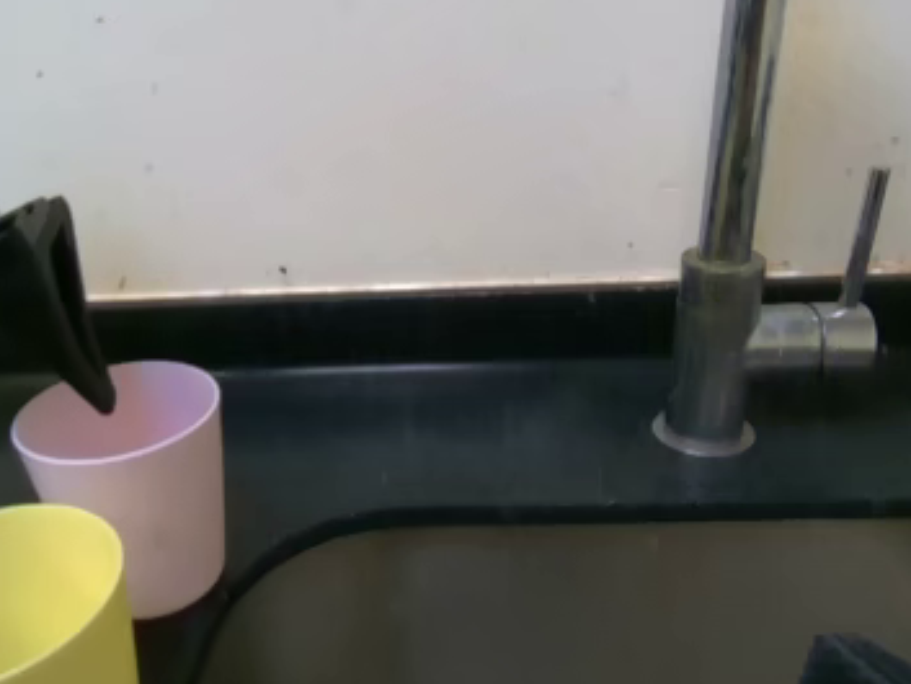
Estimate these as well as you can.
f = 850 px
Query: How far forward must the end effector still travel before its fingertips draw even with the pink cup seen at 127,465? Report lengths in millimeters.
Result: 160mm.
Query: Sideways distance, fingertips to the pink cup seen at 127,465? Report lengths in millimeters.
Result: Left: 91mm.
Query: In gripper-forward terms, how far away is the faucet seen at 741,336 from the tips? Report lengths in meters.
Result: 0.279m.
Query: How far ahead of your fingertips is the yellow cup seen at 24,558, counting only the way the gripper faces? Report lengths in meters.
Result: 0.127m.
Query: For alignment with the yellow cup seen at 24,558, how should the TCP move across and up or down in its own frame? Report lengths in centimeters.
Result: Left: 11.6cm and down: 10.5cm.
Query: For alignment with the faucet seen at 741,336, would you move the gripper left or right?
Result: Right.
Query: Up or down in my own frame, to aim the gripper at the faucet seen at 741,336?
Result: Down.
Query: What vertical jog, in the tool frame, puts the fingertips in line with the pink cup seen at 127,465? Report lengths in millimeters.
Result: Down: 93mm.
